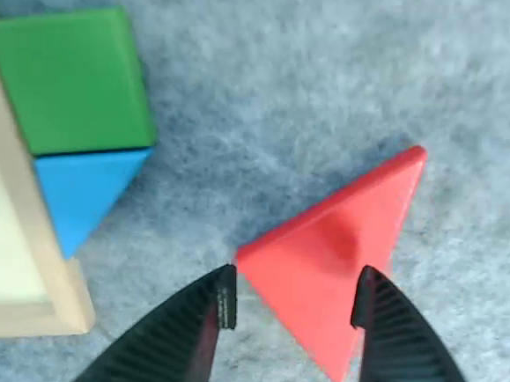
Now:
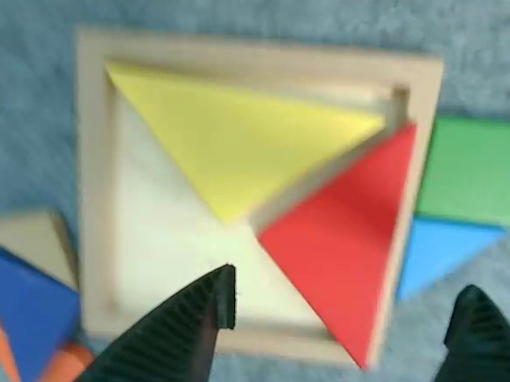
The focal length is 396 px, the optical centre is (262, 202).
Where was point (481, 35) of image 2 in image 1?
out of view
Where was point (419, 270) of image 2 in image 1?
[70, 220]
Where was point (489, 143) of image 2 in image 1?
[59, 40]
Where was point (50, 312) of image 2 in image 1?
out of view
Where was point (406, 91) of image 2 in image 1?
out of view
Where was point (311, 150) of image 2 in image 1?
out of view
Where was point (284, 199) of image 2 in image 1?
out of view
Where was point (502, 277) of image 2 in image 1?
[193, 206]
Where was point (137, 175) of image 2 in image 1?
out of view
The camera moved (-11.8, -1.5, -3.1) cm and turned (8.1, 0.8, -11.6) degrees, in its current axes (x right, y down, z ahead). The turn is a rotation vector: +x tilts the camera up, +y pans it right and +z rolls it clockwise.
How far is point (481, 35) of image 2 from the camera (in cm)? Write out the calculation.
Same point in image 1: out of view, so can't triangulate
Depth ≈ 13.2 cm
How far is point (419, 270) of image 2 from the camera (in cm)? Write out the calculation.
Same point in image 1: (70, 220)
Lens distortion: small
Without the rotation = (70, 220) rotated by (-8.1, -0.8, 11.6) degrees = (56, 236)
Shift in x = 56 − 419 = -363 px
Pixels from centre = 56 − 262 = -206 px
Depth = (focal length × move right − pixels from centre × move ahead) / shift = (396 × (-11.8) − (-206) × (-3.1)) / (-363) = (-4672.8 − 638.6) / (-363) = -5311.4 / (-363) = 14.6 cm
